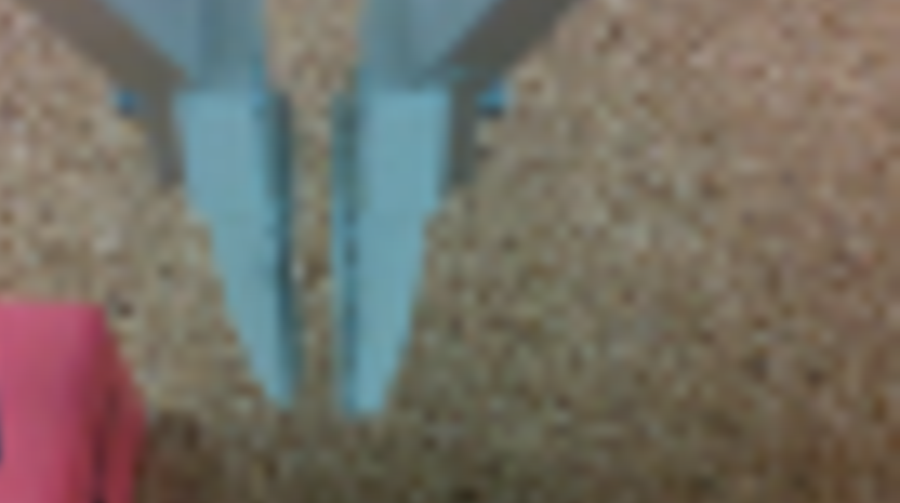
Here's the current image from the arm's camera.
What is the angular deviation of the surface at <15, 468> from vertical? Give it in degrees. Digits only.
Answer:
85
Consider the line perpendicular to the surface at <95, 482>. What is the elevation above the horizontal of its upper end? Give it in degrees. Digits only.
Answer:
0
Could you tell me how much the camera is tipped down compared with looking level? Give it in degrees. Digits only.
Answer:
55
